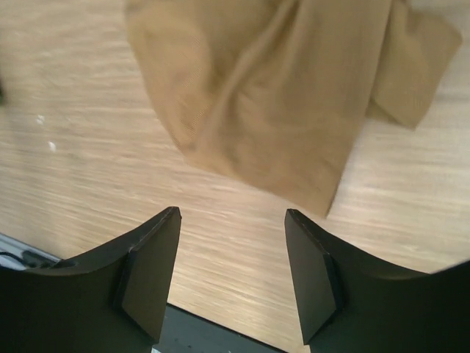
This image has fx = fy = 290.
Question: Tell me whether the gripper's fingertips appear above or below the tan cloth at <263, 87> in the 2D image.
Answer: Below.

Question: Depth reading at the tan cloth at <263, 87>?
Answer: 24.6 cm.

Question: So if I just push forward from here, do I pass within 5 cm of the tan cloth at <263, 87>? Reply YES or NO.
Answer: YES.

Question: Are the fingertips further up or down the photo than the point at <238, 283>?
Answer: Up.

